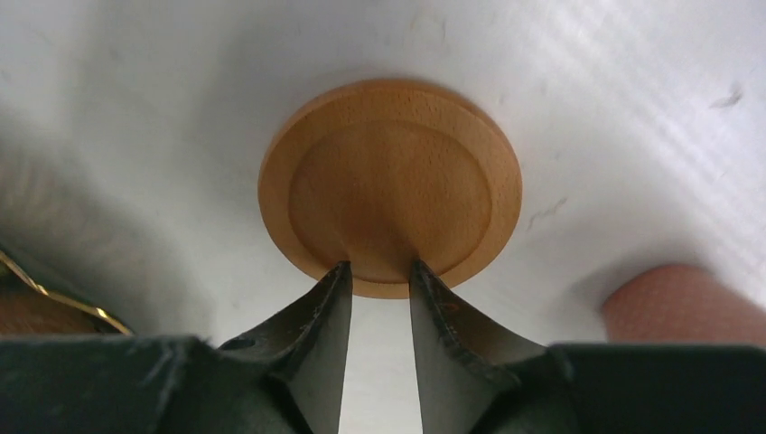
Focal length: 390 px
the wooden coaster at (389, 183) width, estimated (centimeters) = 8.7
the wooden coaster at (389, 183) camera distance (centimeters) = 12.9
